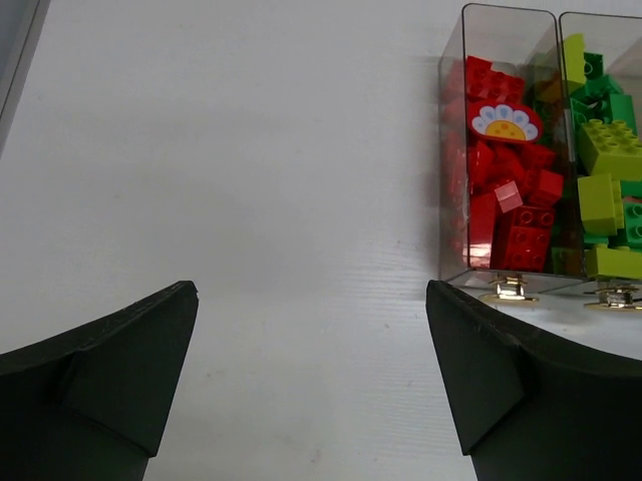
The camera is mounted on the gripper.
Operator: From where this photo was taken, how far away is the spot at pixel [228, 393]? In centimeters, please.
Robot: 28.7 centimetres.
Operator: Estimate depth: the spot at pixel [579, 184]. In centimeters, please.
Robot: 27.5 centimetres.
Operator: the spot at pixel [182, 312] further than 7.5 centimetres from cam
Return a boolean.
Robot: True
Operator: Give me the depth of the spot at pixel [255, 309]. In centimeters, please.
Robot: 30.4 centimetres.
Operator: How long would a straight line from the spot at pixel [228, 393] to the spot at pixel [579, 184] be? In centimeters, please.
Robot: 29.3 centimetres.
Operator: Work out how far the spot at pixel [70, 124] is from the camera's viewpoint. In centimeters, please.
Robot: 33.8 centimetres.
